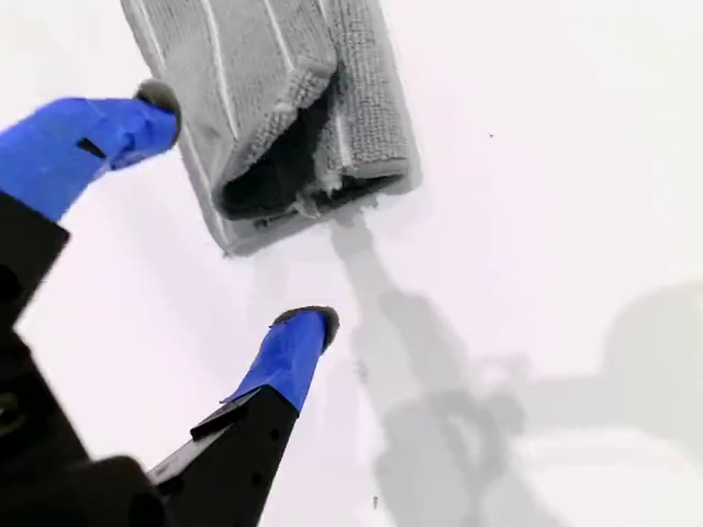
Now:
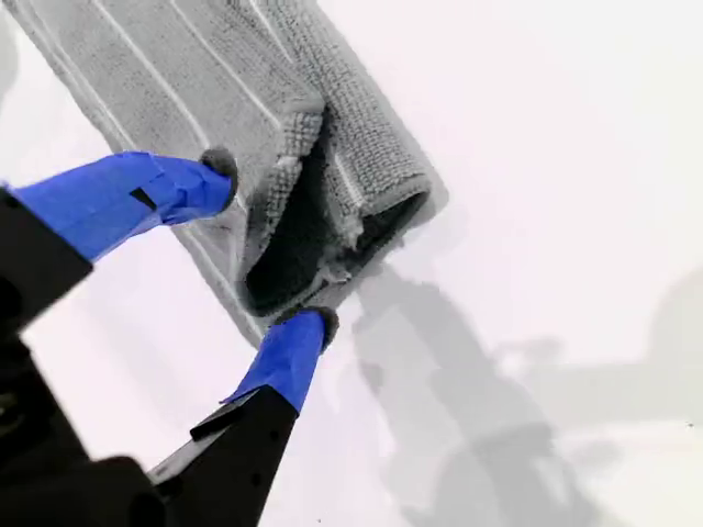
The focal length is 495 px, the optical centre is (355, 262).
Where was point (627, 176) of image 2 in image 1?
out of view
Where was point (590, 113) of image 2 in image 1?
out of view
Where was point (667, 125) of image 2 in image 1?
out of view
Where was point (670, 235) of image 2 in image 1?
out of view
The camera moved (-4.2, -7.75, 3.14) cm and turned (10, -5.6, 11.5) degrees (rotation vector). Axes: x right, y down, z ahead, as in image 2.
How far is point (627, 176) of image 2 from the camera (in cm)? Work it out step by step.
In image 1: out of view, so can't triangulate
Depth by eye ≈ 12.8 cm
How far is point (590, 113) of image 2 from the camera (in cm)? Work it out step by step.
In image 1: out of view, so can't triangulate
Depth by eye ≈ 13.2 cm
